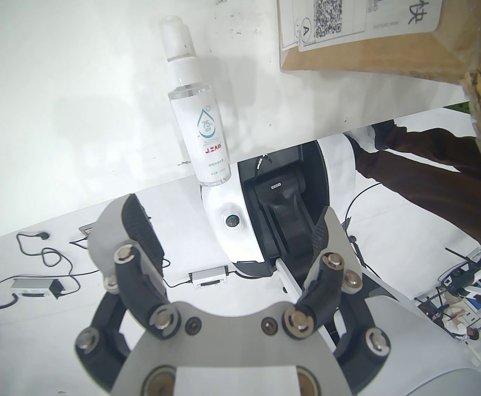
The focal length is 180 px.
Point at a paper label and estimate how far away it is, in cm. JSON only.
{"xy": [328, 22], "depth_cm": 9.9}
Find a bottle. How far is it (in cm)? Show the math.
Pixel: (192, 101)
Edge pixels: (172, 108), (212, 94)
Size in pixels = √((212 - 172)² + (108 - 94)²) = 42 px
Real size ≈ 3.6 cm
Depth = focal length × real size / size in pixels = 180 × 3.6 / 42 = 15.4 cm
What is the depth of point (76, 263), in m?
1.009
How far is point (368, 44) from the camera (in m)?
0.081
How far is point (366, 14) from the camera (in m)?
0.075
